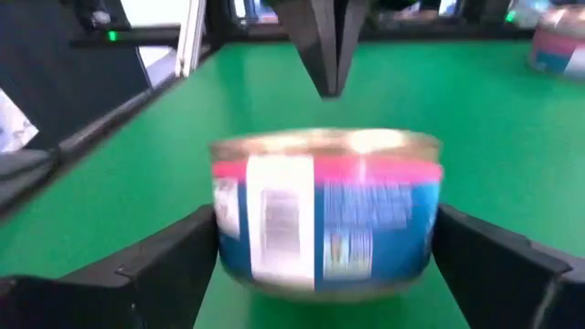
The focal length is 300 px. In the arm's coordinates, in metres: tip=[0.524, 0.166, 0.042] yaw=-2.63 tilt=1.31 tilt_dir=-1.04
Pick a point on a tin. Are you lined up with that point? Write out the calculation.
Tin: at (325, 192)
Where the gripper would land if lowered straight down: (324, 286)
Error right in the image ≈ 0.000 m
Error up in the image ≈ -0.020 m, after correcting for the viewing angle (in raw pixels, the point is above the landing spot)
Image right, in the arm's axes = (cos(yaw), sin(yaw)) = (cos(-2.63), sin(-2.63)) = (-0.872, -0.490)
Image up, in the arm's axes = (-sin(yaw), cos(yaw)) = (0.490, -0.872)
Move = error right × image right + error up × image up = 0.000 × (-0.872, -0.490) + (-0.020) × (0.490, -0.872) = (-0.010, 0.017) m
New position = tip + move = (0.524, 0.166) + (-0.010, 0.017) = (0.514, 0.183) m
Length of the move = √((-0.010)² + 0.017²) = 0.01972 m
Lined up (within 0.02 m)? 0.01972 < 0.02, so yes
